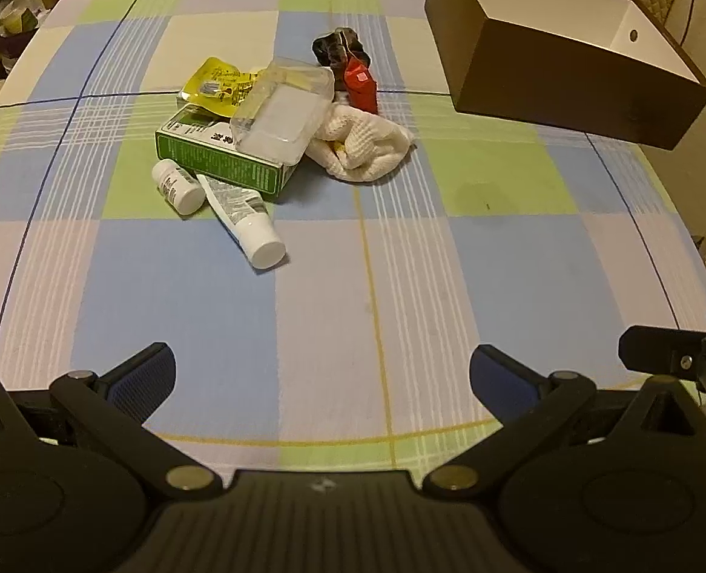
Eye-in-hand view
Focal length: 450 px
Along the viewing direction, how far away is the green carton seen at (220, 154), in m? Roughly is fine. 0.34 meters
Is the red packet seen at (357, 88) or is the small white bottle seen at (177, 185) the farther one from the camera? the red packet
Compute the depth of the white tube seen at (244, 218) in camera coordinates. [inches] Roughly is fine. 13 inches
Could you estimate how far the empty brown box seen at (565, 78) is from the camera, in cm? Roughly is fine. 41 centimeters
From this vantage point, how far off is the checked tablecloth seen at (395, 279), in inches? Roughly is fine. 14 inches
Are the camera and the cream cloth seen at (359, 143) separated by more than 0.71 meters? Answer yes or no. no
